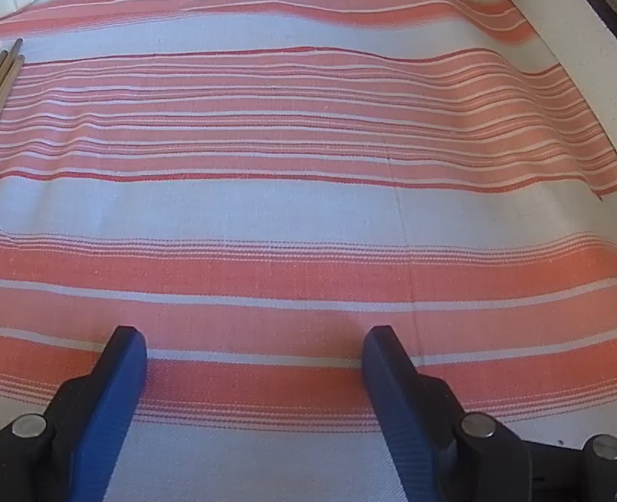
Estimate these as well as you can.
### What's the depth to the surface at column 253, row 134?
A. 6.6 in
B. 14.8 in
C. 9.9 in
A

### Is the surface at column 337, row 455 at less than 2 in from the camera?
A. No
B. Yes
A

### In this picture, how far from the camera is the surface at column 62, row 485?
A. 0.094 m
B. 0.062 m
B

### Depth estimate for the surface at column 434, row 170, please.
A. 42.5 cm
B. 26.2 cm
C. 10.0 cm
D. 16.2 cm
D

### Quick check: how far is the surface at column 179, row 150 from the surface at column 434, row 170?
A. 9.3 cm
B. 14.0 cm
A

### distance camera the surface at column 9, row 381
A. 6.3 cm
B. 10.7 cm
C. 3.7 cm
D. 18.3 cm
B

